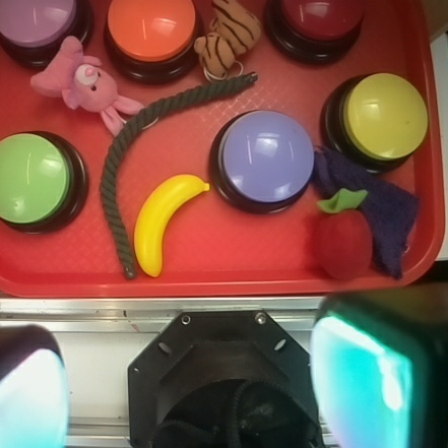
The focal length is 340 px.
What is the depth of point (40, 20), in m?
0.259
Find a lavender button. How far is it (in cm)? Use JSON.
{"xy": [265, 156], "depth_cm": 25.9}
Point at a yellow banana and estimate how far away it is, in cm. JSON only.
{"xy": [158, 221], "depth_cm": 26.8}
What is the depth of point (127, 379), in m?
0.281
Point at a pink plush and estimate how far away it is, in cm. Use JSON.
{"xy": [84, 78], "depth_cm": 25.9}
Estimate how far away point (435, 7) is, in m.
0.282
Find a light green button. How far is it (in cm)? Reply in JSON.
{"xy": [26, 178], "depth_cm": 25.2}
